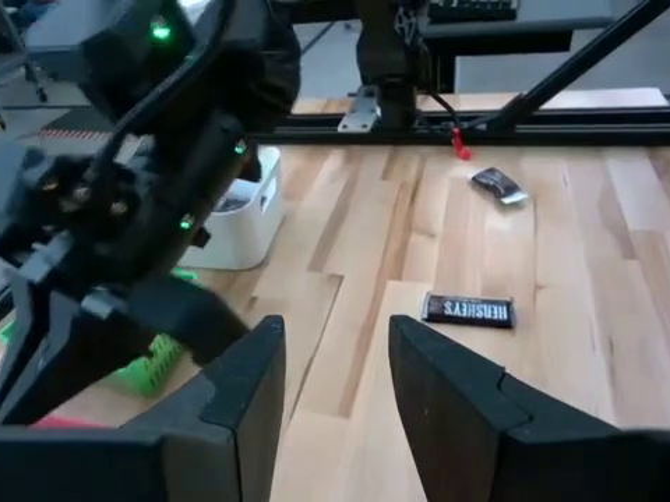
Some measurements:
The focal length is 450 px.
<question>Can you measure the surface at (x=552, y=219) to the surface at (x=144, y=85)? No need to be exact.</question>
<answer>43 cm</answer>
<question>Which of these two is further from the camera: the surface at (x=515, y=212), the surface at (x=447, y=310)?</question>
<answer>the surface at (x=515, y=212)</answer>
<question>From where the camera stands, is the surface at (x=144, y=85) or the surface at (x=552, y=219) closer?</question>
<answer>the surface at (x=144, y=85)</answer>
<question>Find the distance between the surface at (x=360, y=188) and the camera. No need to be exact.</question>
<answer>59 cm</answer>
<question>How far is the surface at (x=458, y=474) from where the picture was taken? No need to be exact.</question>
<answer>7 cm</answer>
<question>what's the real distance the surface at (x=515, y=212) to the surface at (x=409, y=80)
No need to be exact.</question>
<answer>23 cm</answer>
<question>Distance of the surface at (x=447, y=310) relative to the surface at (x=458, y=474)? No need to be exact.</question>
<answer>34 cm</answer>
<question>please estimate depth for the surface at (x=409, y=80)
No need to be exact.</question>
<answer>61 cm</answer>
